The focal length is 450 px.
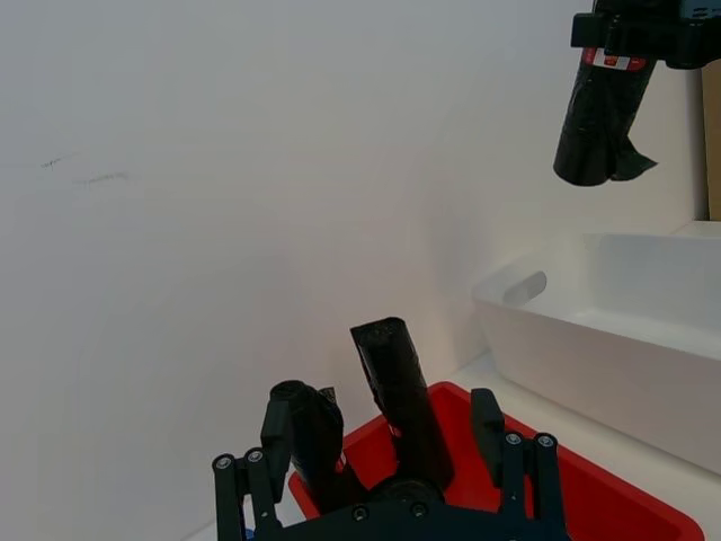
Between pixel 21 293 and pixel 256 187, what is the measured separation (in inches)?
8.29

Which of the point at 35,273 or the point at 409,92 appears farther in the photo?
the point at 409,92

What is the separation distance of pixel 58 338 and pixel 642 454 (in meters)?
0.523

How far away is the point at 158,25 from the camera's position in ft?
1.227

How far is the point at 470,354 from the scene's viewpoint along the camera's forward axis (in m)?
0.584

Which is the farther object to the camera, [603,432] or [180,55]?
[603,432]

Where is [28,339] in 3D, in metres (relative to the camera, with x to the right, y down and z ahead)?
(-0.271, 0.062, 0.357)

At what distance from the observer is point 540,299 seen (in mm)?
567

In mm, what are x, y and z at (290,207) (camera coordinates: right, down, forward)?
(-73, -56, 446)

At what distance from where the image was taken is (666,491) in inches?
14.36

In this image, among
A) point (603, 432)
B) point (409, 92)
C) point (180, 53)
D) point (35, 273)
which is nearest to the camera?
point (35, 273)

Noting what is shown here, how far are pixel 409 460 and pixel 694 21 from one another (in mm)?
362

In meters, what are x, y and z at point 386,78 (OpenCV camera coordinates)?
(0.026, -0.199, 0.475)

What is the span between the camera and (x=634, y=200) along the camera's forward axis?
69.8cm

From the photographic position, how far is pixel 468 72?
1.705 ft

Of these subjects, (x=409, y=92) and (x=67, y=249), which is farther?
(x=409, y=92)

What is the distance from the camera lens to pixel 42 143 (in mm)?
348

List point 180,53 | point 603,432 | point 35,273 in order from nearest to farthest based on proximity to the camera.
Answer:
point 35,273 < point 180,53 < point 603,432

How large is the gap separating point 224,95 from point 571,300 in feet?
1.587

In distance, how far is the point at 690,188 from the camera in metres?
0.760

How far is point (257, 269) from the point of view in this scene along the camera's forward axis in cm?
43.8

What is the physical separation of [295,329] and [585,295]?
0.377 m

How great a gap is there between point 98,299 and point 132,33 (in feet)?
0.740
